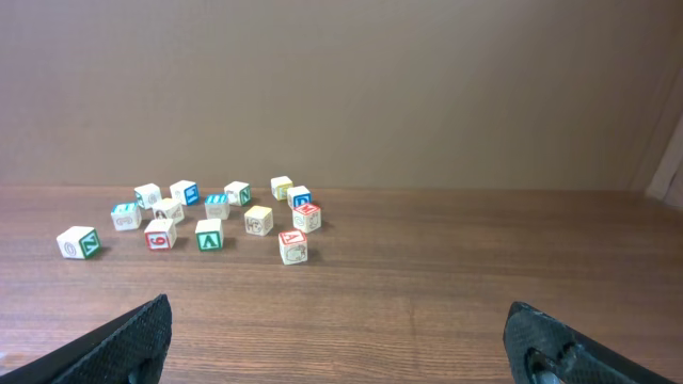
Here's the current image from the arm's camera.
What distance separates the spot at pixel x=191, y=264 from the spot at pixel x=542, y=82 in m? Roughly is fine.
Answer:
0.60
What distance separates the spot at pixel x=385, y=360 from the spot at pixel x=638, y=19 in m? Roughly is fine.
Answer:
0.62
What distance separates the spot at pixel x=276, y=248 from the spot at pixel x=174, y=339 in m? Roughly is fine.
Answer:
0.17
What distance is the spot at pixel x=251, y=161 from the camera at in m? Roughly is fine.
Answer:
0.63
